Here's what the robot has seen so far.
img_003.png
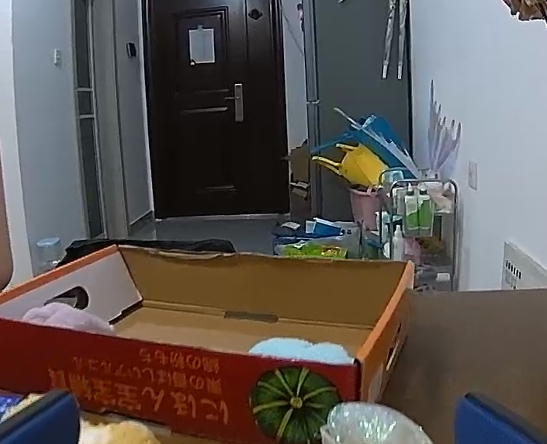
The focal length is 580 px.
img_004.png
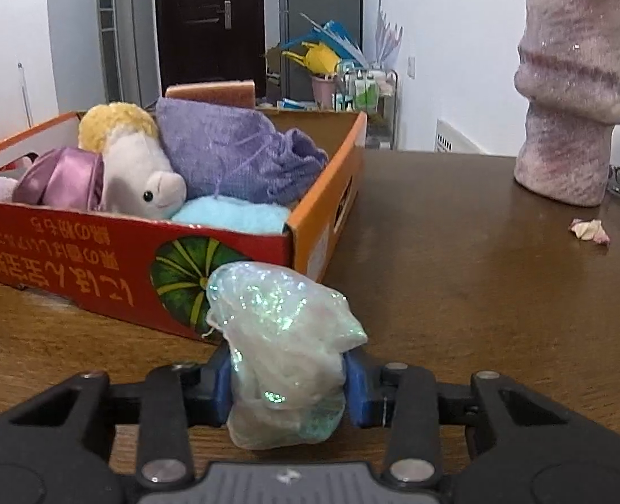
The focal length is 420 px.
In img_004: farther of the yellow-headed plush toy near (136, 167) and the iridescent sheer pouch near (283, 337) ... the yellow-headed plush toy
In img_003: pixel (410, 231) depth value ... 2.0 m
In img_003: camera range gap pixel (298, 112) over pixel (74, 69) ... 1.3 m
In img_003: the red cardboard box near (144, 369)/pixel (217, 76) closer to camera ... the red cardboard box near (144, 369)
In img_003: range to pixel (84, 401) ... 0.4 m
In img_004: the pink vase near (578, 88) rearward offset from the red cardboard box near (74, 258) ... 0.1 m
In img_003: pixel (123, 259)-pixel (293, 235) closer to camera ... pixel (123, 259)
